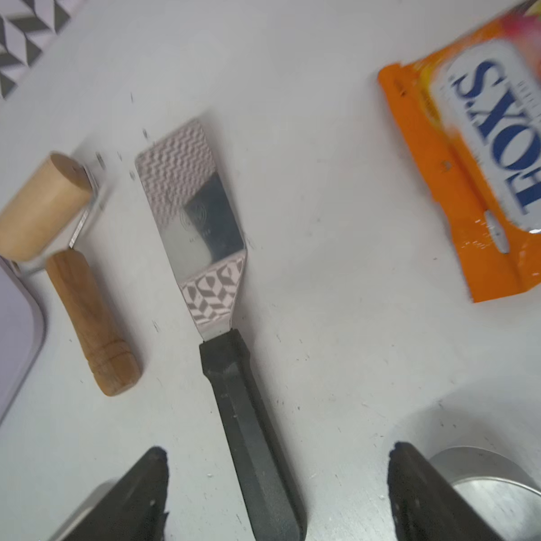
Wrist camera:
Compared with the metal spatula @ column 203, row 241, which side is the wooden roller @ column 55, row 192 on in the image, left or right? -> left
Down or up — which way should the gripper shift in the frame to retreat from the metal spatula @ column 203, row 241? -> down
